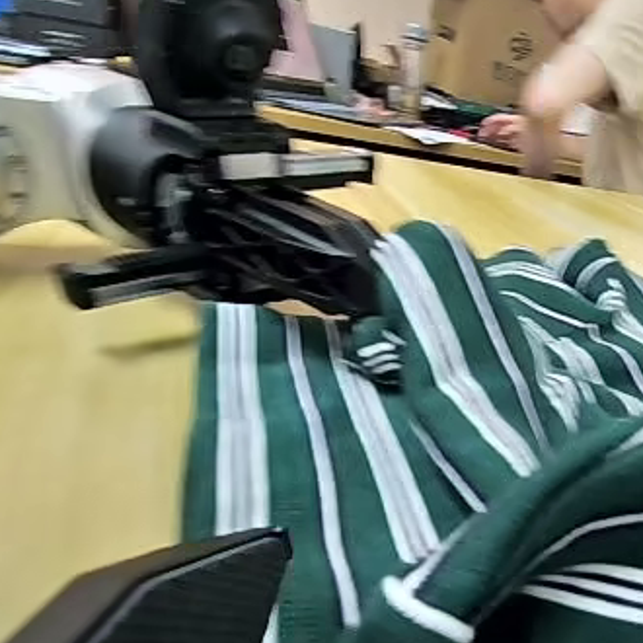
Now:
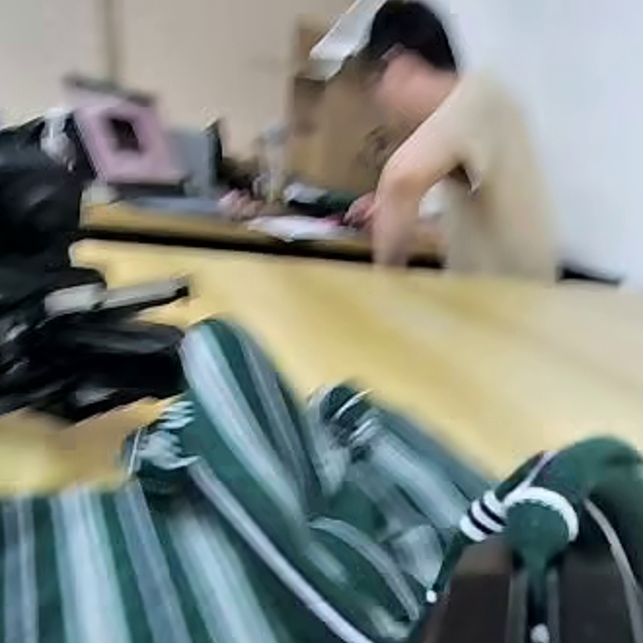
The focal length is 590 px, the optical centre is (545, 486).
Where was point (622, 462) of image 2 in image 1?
on the gripper
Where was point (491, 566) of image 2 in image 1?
on the gripper
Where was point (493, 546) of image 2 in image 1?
on the gripper
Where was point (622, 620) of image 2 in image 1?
on the gripper
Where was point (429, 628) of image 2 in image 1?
on the gripper
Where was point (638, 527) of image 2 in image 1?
on the gripper
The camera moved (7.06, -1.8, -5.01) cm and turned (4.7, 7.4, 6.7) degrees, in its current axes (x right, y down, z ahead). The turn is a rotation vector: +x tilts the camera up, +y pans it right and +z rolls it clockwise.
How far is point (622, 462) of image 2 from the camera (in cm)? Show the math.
Same point in image 1: it moves with the camera, so can't triangulate
Depth by eye ≈ 9.9 cm
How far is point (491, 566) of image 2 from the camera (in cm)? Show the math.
Same point in image 1: it moves with the camera, so can't triangulate
Depth by eye ≈ 7.7 cm
